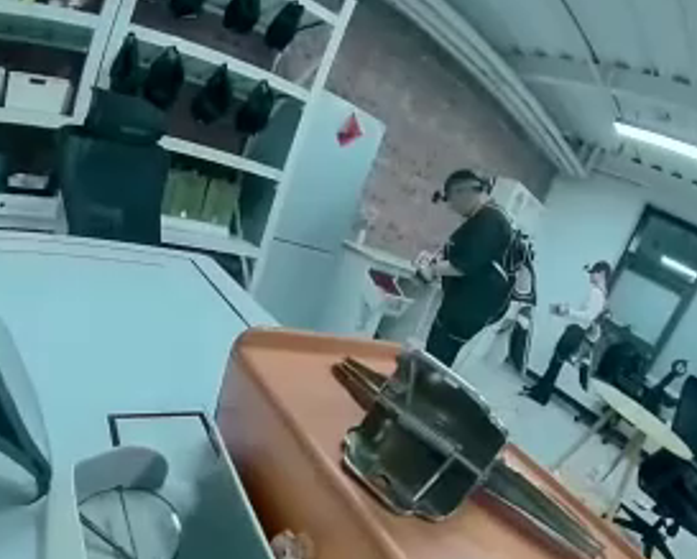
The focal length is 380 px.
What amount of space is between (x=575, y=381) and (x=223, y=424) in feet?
16.00

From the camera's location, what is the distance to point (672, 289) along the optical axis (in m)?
3.84

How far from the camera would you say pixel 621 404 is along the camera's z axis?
1.54 meters

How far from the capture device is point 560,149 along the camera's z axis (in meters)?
4.14

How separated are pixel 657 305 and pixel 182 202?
4819 millimetres

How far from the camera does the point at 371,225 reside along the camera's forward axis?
3.44 meters

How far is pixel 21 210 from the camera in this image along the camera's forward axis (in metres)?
1.34

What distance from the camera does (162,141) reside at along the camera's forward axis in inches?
64.89

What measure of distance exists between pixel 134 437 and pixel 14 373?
3.39 inches

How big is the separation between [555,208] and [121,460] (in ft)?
18.14

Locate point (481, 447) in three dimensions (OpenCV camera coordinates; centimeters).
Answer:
(5.0, 5.9, 12.9)

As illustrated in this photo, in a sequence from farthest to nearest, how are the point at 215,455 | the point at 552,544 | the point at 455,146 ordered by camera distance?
1. the point at 455,146
2. the point at 215,455
3. the point at 552,544

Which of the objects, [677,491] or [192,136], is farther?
[192,136]

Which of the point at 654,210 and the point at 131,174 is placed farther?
the point at 654,210

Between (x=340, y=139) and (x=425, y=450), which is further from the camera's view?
(x=340, y=139)

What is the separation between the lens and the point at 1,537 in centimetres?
10.4

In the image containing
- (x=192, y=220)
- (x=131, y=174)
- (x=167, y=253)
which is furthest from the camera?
(x=192, y=220)

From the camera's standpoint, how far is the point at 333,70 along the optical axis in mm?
2774

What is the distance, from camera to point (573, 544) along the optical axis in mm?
127

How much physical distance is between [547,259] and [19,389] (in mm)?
5411

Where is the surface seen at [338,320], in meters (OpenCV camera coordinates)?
(-0.076, 0.298, 2.910)

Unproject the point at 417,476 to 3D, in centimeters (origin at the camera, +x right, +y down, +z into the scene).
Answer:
(2.8, 7.4, 13.5)

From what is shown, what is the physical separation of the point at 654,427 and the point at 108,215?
8.030 ft
